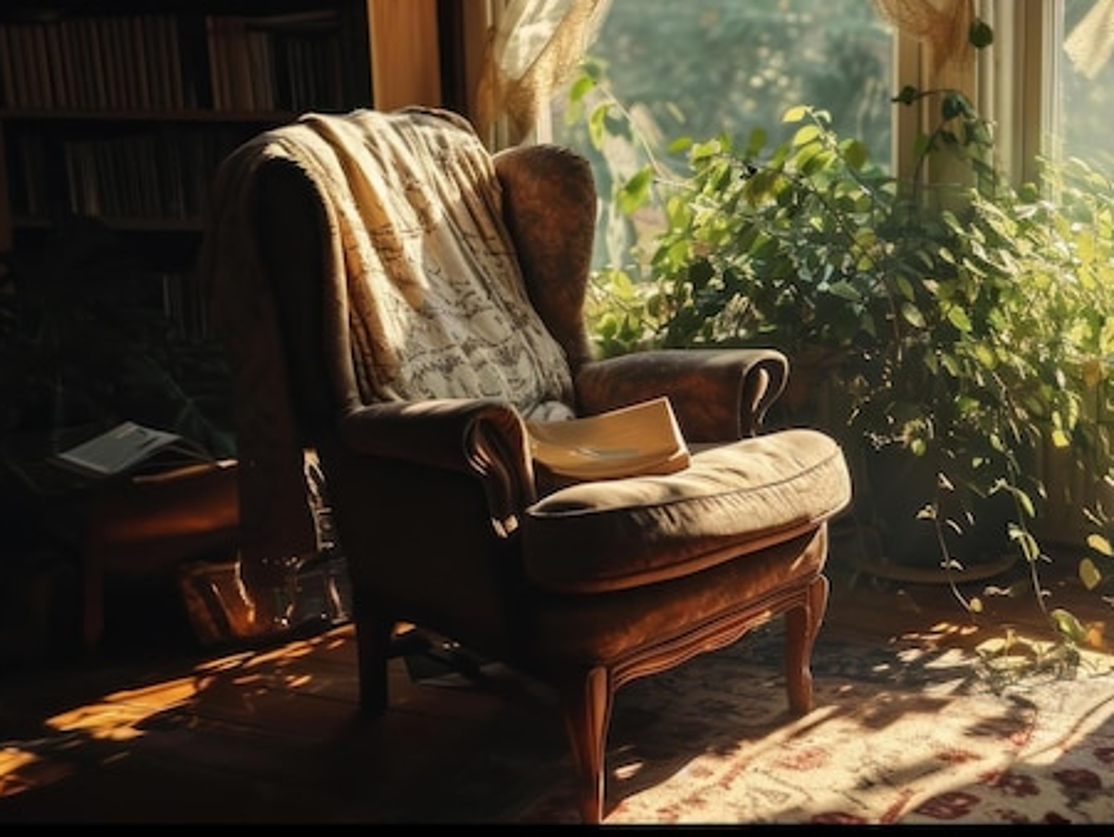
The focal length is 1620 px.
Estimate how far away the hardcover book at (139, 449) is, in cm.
325.6
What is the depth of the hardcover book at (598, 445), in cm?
274.2
